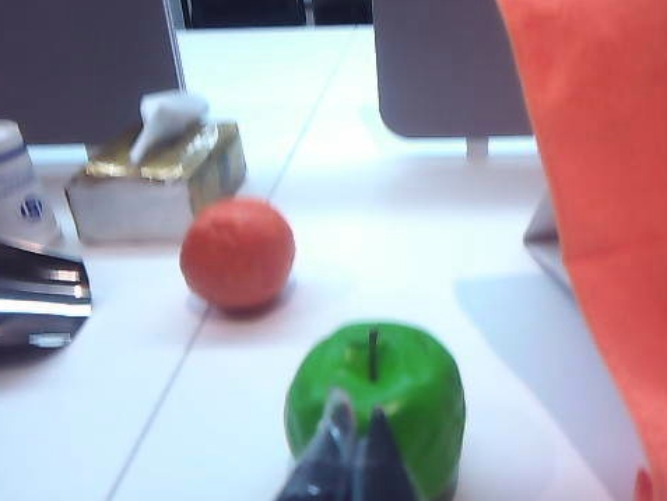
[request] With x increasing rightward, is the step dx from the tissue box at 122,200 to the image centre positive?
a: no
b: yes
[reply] b
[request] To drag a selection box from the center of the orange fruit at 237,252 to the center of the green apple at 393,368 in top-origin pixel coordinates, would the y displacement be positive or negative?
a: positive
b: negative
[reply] a
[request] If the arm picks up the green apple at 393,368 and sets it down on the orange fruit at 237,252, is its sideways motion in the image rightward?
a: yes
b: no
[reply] b
